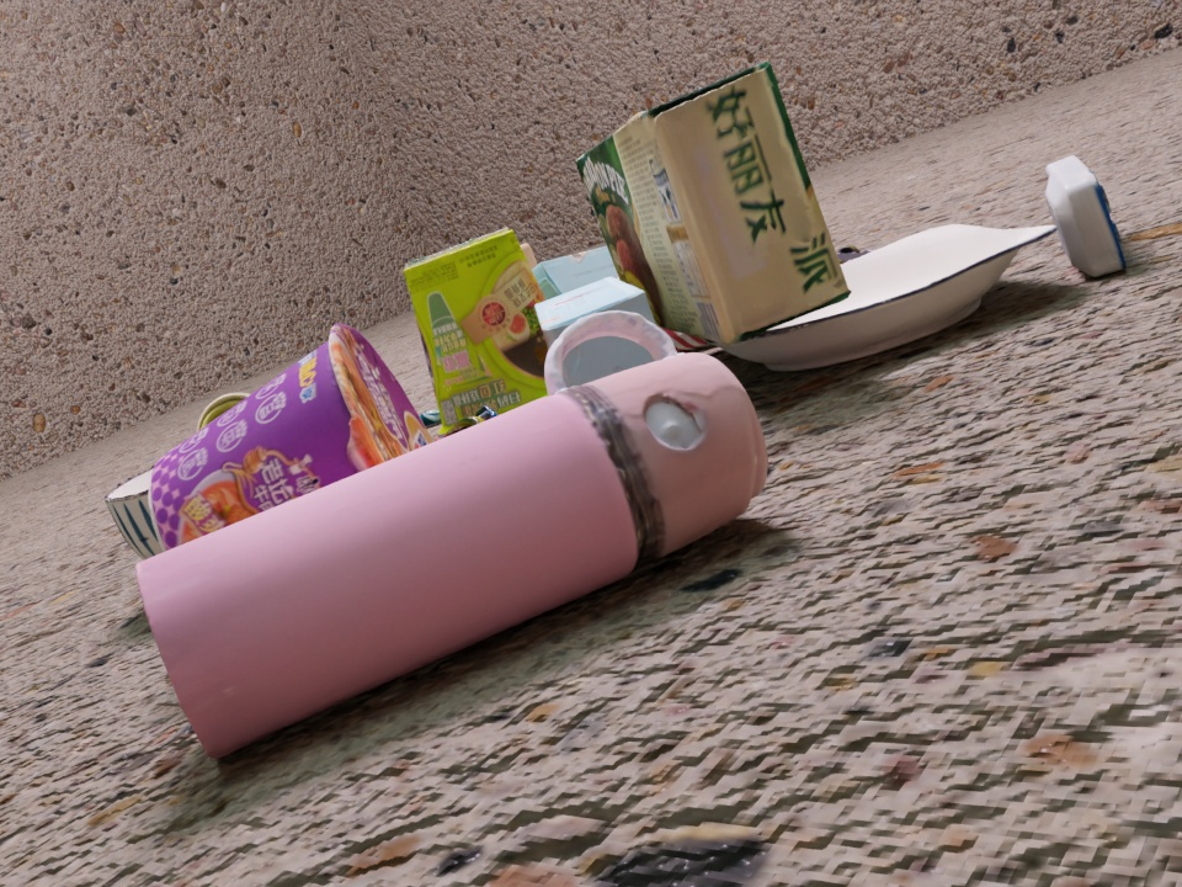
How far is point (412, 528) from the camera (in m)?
0.334
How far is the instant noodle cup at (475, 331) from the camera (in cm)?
77.5
